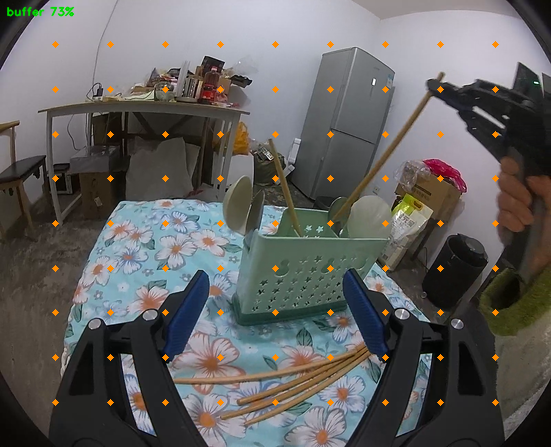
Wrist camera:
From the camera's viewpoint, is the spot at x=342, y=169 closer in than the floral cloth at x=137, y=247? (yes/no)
no
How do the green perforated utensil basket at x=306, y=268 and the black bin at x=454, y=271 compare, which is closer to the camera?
the green perforated utensil basket
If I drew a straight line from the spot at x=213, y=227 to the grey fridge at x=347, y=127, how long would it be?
~181.7 centimeters
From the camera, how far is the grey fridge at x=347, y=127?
~177.5 centimeters
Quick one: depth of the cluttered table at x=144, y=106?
~70.8 centimeters
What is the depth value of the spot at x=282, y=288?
~23.5 centimeters
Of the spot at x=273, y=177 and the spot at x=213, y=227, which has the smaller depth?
the spot at x=213, y=227
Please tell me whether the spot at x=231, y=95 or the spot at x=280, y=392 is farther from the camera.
the spot at x=231, y=95
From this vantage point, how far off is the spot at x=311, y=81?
~199.3 centimeters
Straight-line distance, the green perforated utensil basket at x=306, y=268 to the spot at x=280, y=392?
~14.7 centimeters
